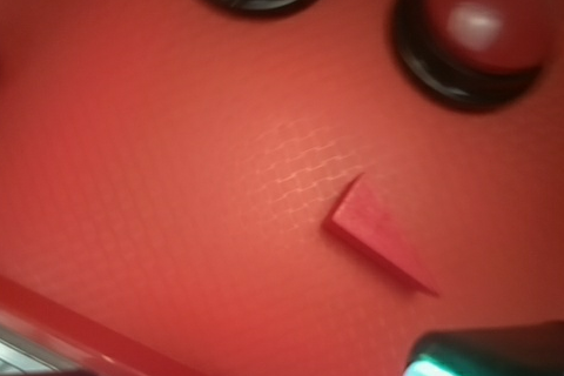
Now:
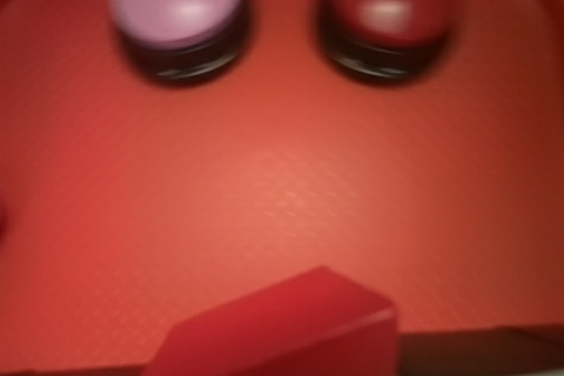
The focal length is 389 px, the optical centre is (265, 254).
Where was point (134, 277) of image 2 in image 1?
[97, 191]
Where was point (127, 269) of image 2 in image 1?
[93, 180]
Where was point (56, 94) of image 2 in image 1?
out of view
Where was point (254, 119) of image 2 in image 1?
[287, 79]
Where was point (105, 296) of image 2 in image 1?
[61, 197]
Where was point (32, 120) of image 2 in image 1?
out of view
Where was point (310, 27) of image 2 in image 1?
[390, 7]
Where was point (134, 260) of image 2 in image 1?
[104, 173]
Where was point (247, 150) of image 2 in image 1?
[265, 109]
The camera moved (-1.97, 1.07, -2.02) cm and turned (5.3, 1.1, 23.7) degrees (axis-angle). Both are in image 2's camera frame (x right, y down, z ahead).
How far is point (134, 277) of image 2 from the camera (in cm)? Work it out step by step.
In image 1: (97, 191)
Lens distortion: small
With the camera's turn undone = (97, 191) rotated by (-5.3, -1.1, -23.7) degrees = (85, 301)
Parallax in x = 85 - 134 = -49 px
Pixels from centre = 85 - 265 = -180 px
Depth = (focal length · move right - pixels from centre · move ahead) / parallax = (389 · (-1.97) - (-180) · (-2.02)) / (-49) = (-766.33 - 363.6) / (-49) = -1129.93 / (-49) = 23.1 cm
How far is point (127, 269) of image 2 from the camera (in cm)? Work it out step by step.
In image 1: (93, 180)
Lens distortion: small
With the camera's turn undone = (93, 180) rotated by (-5.3, -1.1, -23.7) degrees = (77, 292)
Parallax in x = 77 - 127 = -50 px
Pixels from centre = 77 - 265 = -188 px
Depth = (focal length · move right - pixels from centre · move ahead) / parallax = (389 · (-1.97) - (-188) · (-2.02)) / (-50) = (-766.33 - 379.76) / (-50) = -1146.09 / (-50) = 22.9 cm
